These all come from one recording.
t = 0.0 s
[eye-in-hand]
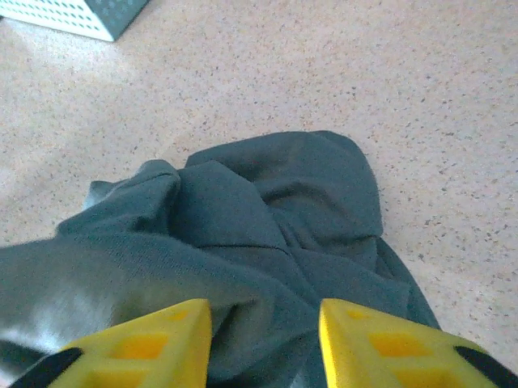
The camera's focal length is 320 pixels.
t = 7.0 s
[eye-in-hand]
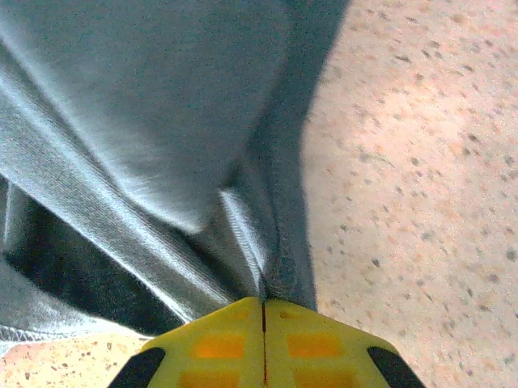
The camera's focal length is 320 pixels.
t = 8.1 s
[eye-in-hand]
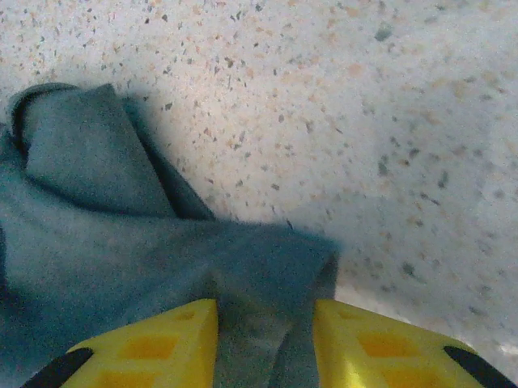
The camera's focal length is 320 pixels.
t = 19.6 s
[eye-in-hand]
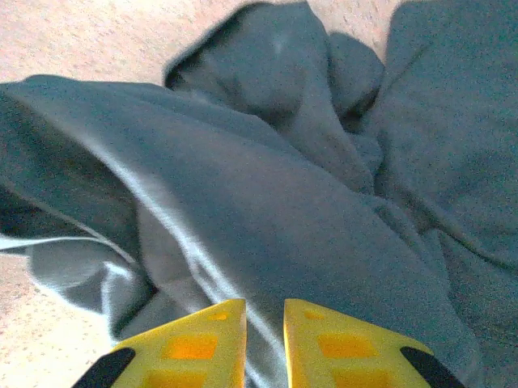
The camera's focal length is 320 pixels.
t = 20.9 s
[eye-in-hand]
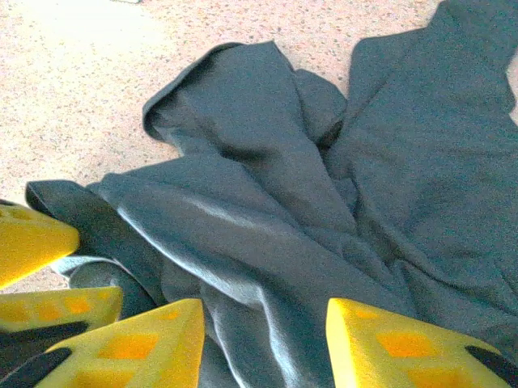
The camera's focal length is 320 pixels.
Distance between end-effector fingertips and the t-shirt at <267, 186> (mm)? 102 mm.
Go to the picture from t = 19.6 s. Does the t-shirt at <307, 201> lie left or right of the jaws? Right.
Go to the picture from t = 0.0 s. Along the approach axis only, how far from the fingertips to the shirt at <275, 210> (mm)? 127 mm.
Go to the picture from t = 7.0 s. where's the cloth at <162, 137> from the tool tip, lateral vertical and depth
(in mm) Left 31 mm, up 46 mm, forward 27 mm.
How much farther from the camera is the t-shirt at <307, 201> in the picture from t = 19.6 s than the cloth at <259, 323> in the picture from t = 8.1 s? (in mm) 24 mm.
